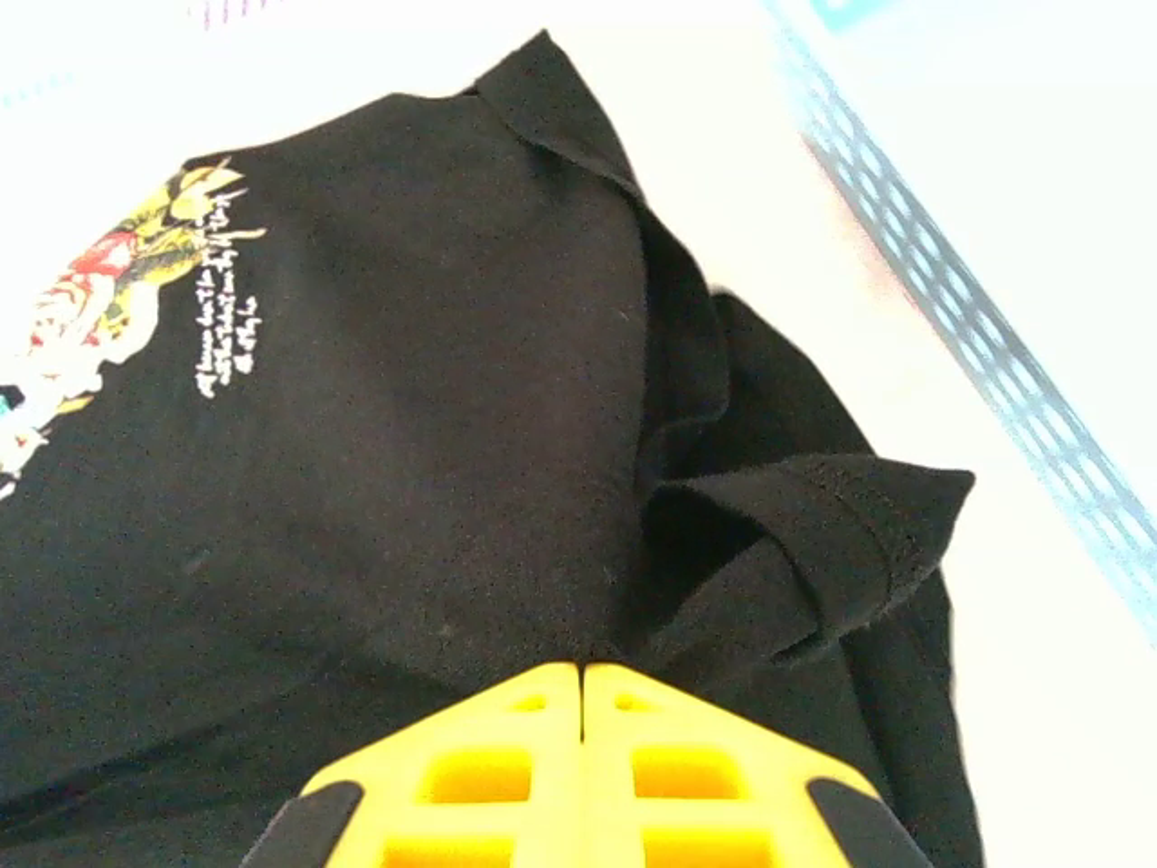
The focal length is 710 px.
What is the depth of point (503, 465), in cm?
20.4
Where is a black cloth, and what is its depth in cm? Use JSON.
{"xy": [503, 451], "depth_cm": 20.7}
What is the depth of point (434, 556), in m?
0.197
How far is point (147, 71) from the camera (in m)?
0.385
